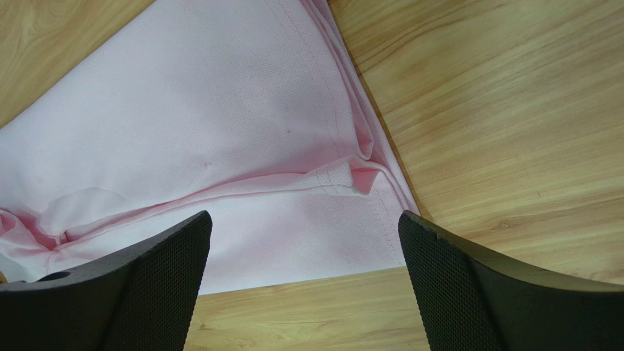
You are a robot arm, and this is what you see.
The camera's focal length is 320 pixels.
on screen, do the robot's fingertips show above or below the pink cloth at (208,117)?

below

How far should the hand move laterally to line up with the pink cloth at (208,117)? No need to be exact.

left 6 centimetres

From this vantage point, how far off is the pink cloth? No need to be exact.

21 centimetres

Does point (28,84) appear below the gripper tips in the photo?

no

